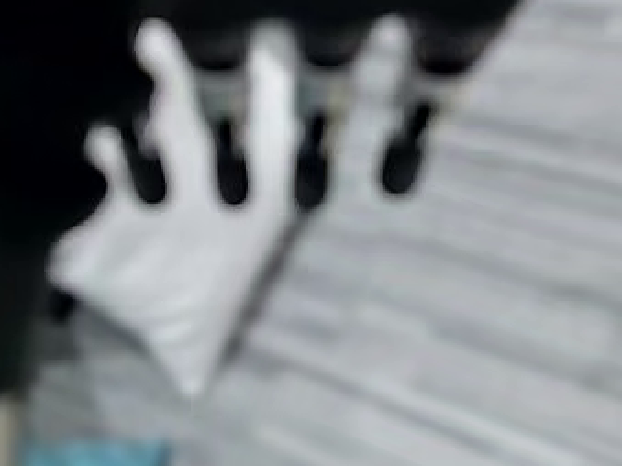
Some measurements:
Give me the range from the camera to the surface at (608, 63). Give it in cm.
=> 76.1 centimetres or so.
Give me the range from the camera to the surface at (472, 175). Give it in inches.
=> It's roughly 28.6 inches from the lens.
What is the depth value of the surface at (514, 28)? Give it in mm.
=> It's roughly 808 millimetres from the lens.
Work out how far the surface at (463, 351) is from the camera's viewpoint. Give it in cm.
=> Estimated at 63.5 centimetres.
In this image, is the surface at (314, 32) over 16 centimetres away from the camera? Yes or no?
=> No
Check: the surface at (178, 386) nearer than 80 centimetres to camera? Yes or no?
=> Yes
